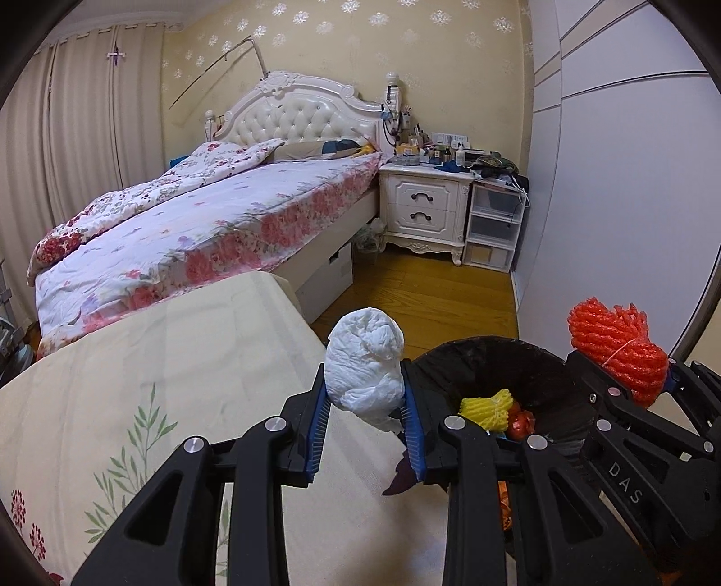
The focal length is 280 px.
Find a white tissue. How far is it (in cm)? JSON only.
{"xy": [364, 379], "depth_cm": 9.2}
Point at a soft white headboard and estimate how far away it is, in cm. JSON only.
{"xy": [289, 106], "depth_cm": 168.3}
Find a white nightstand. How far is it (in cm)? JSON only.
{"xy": [424, 202], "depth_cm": 148.0}
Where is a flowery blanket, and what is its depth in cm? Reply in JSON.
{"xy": [244, 222], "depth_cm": 66.7}
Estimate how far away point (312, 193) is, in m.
0.94
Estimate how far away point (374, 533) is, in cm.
11.4
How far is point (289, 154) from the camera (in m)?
1.57
